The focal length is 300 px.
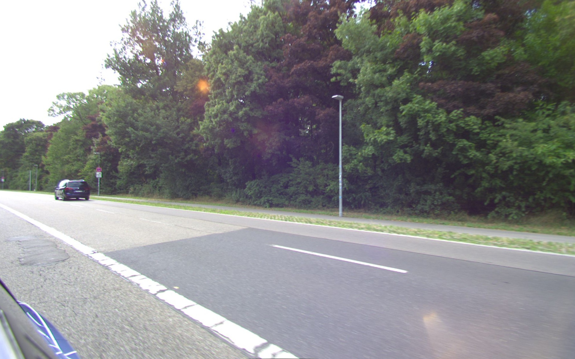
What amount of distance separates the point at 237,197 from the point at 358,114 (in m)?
11.6

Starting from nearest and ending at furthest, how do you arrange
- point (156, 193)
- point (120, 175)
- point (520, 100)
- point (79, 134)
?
point (520, 100)
point (156, 193)
point (120, 175)
point (79, 134)

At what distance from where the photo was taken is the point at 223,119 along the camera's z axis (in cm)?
1713

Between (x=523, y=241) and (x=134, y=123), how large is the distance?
1097 inches

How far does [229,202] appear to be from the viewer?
22518 millimetres

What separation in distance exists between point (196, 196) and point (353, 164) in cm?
2051

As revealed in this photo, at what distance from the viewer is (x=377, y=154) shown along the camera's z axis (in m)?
13.3

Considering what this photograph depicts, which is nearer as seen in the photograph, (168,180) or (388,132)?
(388,132)

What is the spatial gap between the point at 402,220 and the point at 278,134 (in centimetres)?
882

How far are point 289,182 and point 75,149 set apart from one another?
43290 mm

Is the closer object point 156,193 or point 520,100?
point 520,100

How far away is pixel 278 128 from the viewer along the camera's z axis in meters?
18.4

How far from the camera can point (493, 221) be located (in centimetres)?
1130

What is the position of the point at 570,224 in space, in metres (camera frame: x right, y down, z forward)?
(9.53, 1.48, 9.91)

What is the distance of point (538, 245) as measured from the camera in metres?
6.63

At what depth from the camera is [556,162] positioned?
8955mm

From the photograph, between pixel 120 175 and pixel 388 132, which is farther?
pixel 120 175

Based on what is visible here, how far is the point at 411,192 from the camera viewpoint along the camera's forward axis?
1333 centimetres

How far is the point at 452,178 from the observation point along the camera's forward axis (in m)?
13.8

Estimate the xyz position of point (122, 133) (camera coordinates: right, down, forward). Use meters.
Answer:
(-14.55, -3.95, 27.10)

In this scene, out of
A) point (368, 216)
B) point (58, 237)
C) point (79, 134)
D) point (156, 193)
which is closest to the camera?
point (58, 237)

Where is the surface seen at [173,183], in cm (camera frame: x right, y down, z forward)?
(-1033, 47, 2810)

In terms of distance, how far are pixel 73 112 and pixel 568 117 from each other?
62.4 metres
